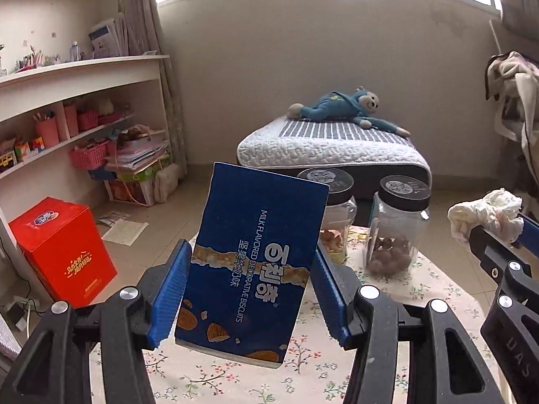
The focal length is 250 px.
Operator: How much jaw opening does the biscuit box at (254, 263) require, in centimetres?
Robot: Probably around 5.3 centimetres.
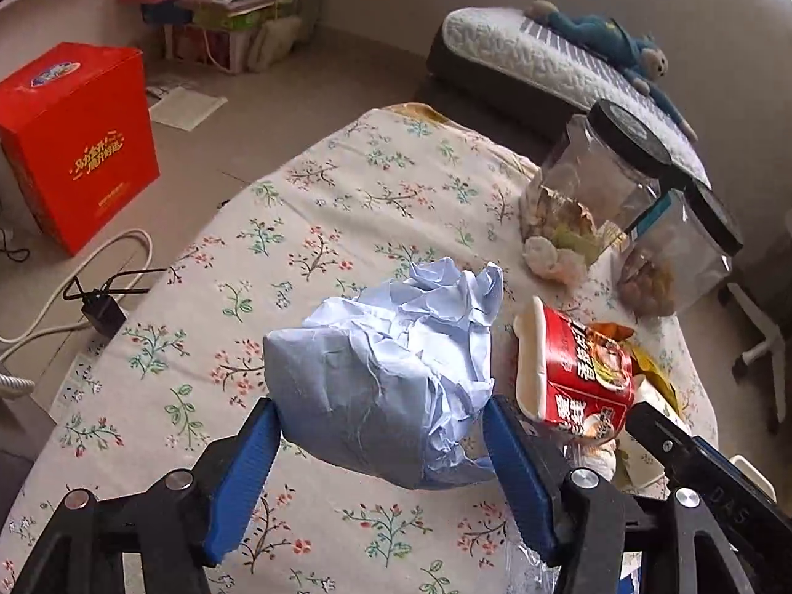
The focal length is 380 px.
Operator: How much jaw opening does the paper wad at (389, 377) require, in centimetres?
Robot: Probably around 7.0 centimetres.
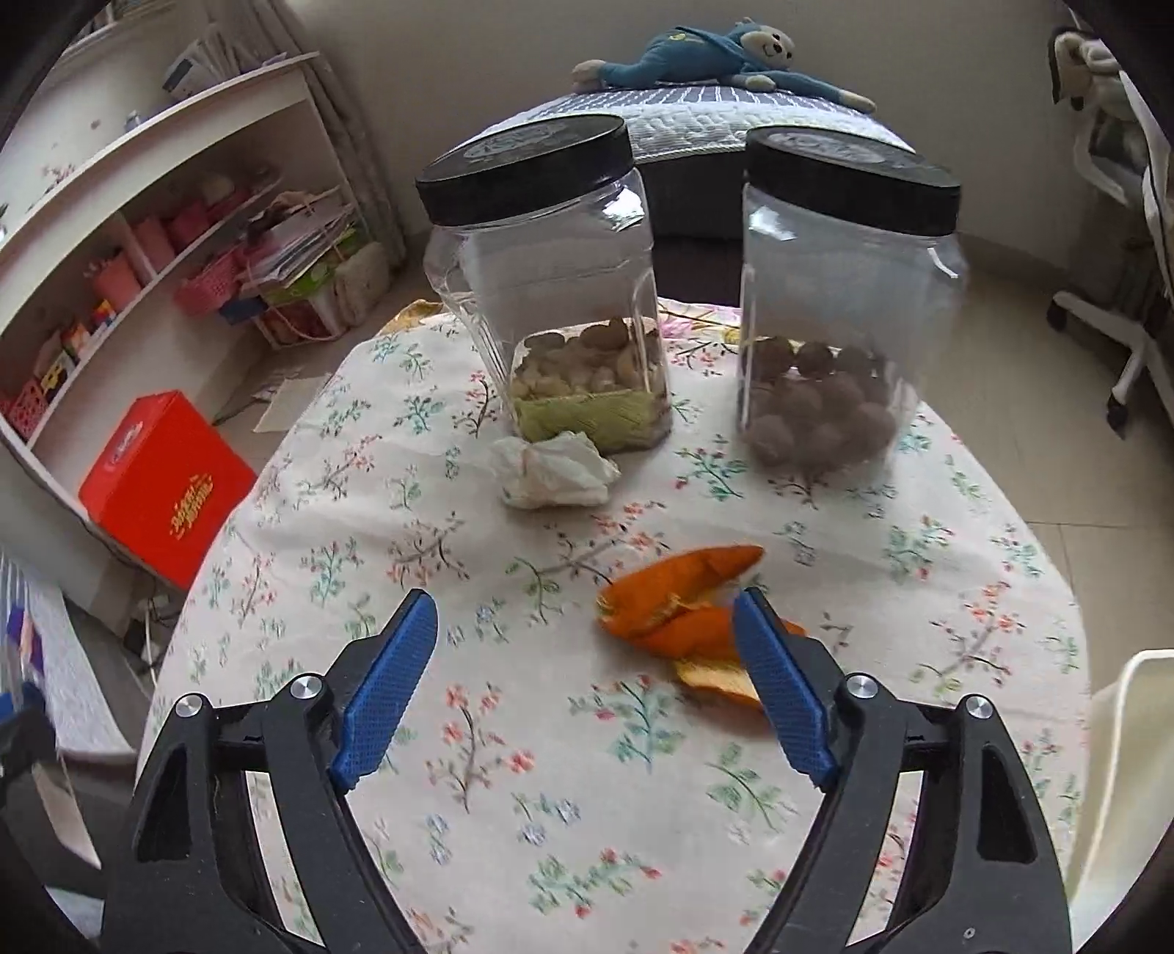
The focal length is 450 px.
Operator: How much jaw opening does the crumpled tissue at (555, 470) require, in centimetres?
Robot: Probably around 3.3 centimetres.
